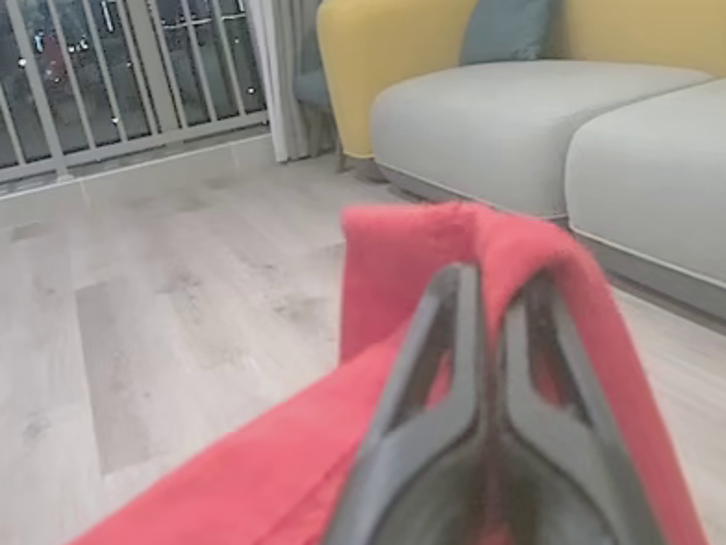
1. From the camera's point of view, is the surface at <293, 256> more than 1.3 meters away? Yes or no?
Yes
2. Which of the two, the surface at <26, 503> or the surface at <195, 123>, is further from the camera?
The surface at <195, 123>
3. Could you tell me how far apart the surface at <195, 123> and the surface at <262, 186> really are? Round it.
~0.8 meters
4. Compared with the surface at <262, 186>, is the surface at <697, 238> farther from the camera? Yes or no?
No
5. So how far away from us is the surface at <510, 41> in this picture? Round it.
~2.8 meters
